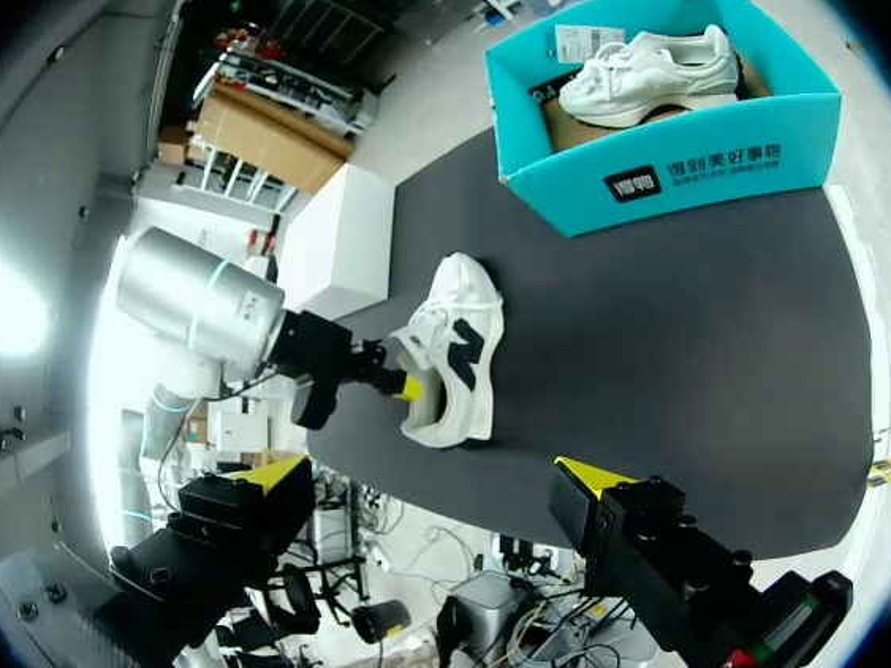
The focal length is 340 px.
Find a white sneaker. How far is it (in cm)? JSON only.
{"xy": [451, 336], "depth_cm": 44.5}
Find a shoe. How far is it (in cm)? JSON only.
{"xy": [602, 97], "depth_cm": 31.6}
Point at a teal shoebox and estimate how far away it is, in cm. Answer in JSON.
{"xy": [679, 146], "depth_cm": 20.4}
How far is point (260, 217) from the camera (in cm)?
439.4
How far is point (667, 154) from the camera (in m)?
0.220
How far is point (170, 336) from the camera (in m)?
0.264
